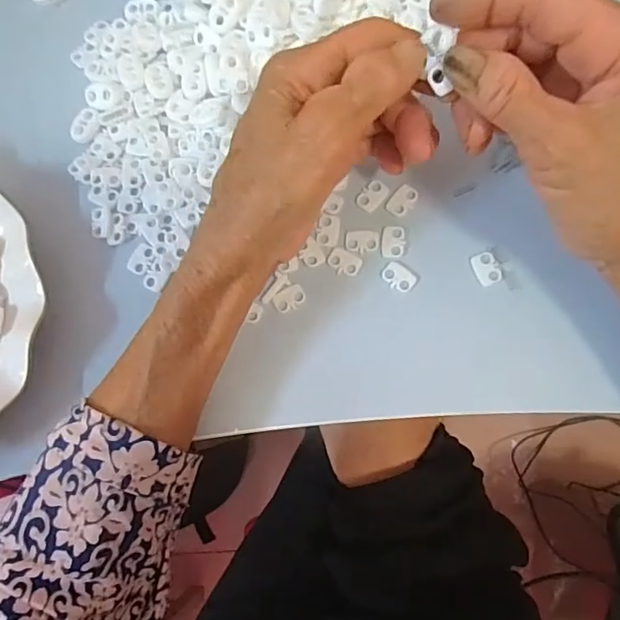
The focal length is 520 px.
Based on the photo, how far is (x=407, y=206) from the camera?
301 mm

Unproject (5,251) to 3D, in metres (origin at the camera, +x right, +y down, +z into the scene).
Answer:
(-0.171, -0.031, 0.296)

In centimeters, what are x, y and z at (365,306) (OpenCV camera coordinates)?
(3.1, 0.0, 29.3)

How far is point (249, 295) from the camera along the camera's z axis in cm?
24.8

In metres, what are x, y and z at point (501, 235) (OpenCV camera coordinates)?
(0.104, -0.038, 0.291)

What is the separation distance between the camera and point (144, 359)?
240mm

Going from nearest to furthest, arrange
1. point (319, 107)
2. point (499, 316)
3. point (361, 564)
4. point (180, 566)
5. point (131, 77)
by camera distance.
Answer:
point (319, 107) → point (499, 316) → point (131, 77) → point (361, 564) → point (180, 566)

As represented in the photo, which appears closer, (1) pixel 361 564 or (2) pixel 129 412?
(2) pixel 129 412

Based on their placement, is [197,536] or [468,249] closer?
[468,249]

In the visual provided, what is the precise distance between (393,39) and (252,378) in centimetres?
17.3

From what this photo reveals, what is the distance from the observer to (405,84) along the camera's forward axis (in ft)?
0.759

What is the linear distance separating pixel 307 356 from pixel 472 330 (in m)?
0.091

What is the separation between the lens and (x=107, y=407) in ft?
0.786

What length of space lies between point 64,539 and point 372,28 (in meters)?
0.265

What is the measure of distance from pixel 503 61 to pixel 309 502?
0.370 meters

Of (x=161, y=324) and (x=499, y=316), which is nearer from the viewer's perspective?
(x=161, y=324)

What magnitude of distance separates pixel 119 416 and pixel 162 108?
0.608ft

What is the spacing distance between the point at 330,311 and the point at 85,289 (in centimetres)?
14.1

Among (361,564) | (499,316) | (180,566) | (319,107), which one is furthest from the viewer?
(180,566)

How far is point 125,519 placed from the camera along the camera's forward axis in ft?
0.781

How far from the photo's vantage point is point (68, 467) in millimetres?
234

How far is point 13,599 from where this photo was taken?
222 millimetres

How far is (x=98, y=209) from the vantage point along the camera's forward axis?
0.315 meters
